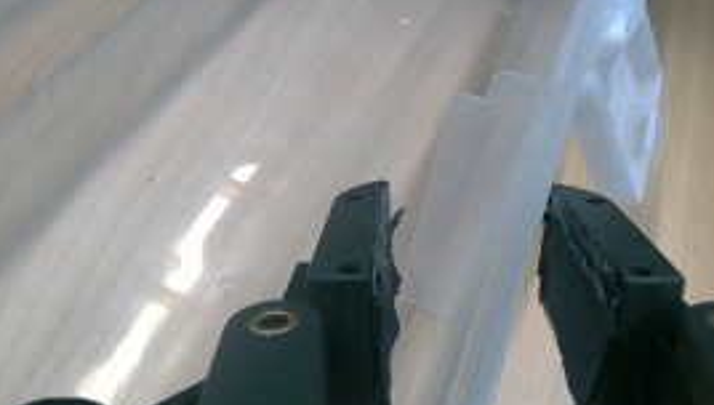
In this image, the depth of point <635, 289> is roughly 7.3 cm.
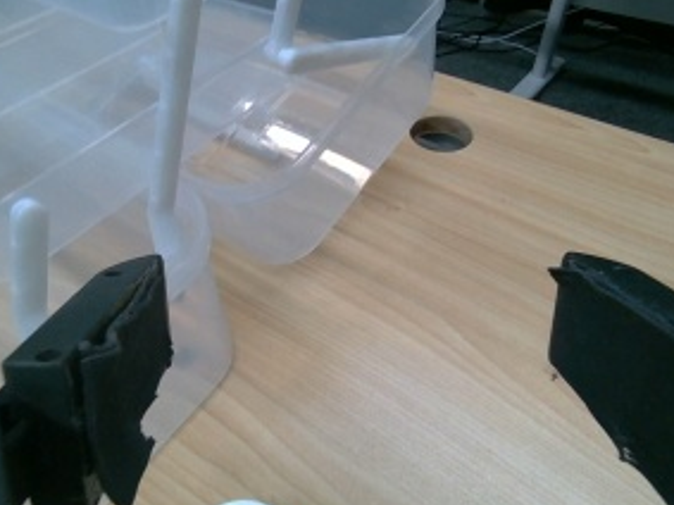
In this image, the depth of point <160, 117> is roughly 17.8 cm.
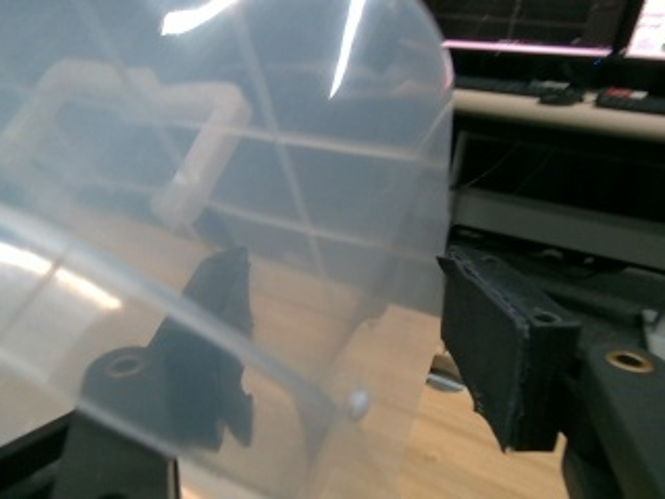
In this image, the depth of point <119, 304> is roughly 6.2 cm.
